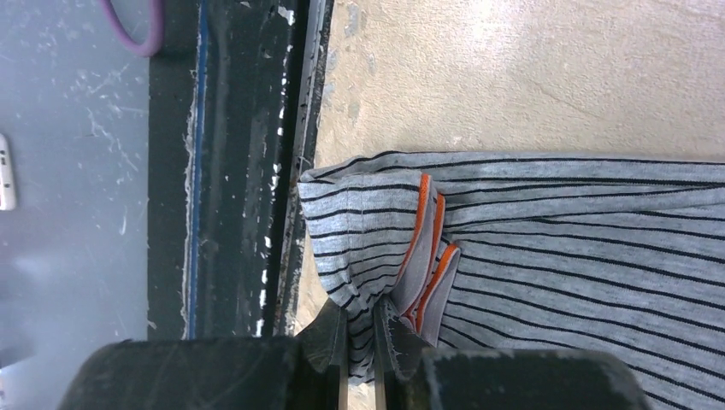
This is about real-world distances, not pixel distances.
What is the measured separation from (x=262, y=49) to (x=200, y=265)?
0.14 metres

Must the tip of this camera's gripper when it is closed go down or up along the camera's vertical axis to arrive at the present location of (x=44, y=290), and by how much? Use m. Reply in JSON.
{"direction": "down", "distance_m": 0.050}

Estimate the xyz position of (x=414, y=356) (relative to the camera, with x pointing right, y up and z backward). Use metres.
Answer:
(0.010, -0.032, -0.080)

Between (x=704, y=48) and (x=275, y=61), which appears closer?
(x=704, y=48)

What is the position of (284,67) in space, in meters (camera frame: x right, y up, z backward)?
(-0.039, 0.066, -0.171)

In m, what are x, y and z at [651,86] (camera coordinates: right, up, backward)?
(0.080, 0.035, -0.104)

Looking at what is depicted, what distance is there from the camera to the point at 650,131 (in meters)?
0.11

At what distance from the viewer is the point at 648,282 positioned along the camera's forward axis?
4.24 inches

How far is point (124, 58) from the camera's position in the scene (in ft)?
0.77

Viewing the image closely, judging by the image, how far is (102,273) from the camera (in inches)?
11.97

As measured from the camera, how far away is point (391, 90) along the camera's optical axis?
0.15 meters

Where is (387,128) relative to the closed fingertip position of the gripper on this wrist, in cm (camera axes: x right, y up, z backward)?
(1.0, 6.9, -0.5)

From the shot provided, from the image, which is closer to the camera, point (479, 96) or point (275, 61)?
point (479, 96)

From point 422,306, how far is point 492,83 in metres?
0.08

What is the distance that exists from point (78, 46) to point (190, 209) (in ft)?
0.53

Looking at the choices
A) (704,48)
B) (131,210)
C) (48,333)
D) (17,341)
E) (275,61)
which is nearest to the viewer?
(704,48)

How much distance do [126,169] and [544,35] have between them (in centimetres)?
26.4

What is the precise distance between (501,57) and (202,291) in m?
0.21

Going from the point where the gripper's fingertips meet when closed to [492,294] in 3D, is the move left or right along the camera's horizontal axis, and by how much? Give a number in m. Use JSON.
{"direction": "right", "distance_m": 0.046}

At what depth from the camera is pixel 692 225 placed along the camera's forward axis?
0.10 meters

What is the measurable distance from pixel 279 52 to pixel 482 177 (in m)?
0.11

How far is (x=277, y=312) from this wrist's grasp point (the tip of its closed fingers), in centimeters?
8.0

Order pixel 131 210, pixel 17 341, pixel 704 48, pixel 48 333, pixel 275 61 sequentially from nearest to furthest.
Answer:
pixel 704 48, pixel 275 61, pixel 131 210, pixel 48 333, pixel 17 341

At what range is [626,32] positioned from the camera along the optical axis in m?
0.10

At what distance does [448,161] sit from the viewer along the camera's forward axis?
0.14 meters

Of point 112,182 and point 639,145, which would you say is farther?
point 112,182

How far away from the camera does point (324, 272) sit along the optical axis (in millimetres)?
120
